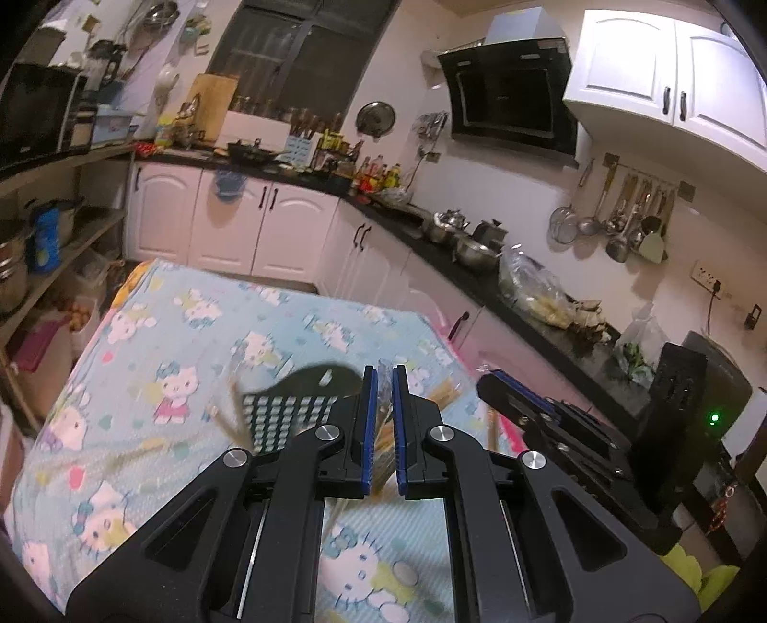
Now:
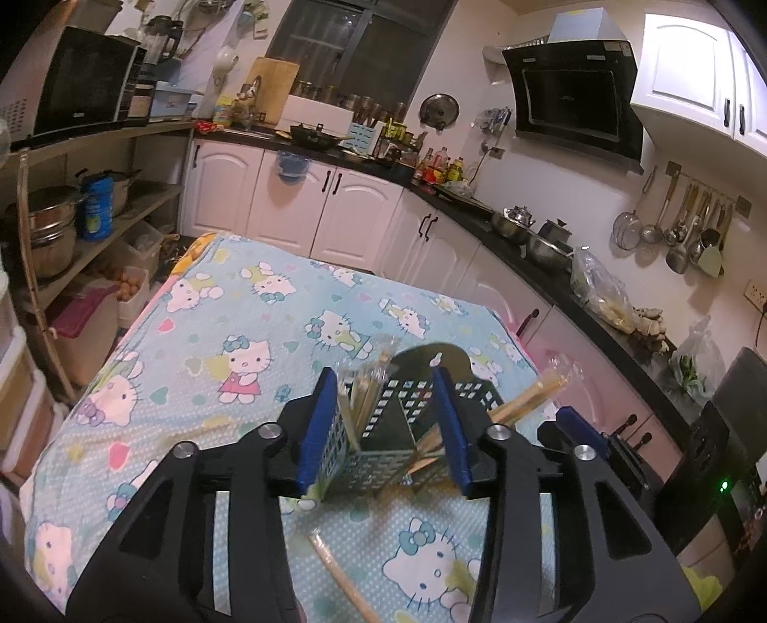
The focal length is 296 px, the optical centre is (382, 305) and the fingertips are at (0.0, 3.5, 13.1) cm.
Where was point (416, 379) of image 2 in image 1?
[314, 395]
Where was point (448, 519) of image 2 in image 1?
[370, 524]
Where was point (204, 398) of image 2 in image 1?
[142, 422]
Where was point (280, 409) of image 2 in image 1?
[207, 427]
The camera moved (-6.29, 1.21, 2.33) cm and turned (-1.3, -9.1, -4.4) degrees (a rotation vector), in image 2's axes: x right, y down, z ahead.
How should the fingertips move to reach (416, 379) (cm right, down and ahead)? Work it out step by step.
Match in image 1: (314, 395)
Lens distortion: too large to triangulate
Depth by eye ~ 26.9 cm
Right of the camera ~ 3.2 cm
Down from the camera ~ 7.0 cm
From the fingertips = (right, down, depth) - fingertips = (3.2, 7.0, 26.9) - (0.0, 3.5, 13.1) = (3.2, 3.5, 13.8) cm
Between the fingers? no
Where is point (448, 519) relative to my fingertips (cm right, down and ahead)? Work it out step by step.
Match in image 1: (370, 524)
Lens distortion: too large to triangulate
Depth by eye ~ 25.6 cm
Right of the camera ~ 7.2 cm
Down from the camera ~ 23.6 cm
From the fingertips = (right, down, depth) - fingertips = (7.2, 23.6, 25.6) - (0.0, 3.5, 13.1) = (7.2, 20.1, 12.5) cm
Between the fingers? no
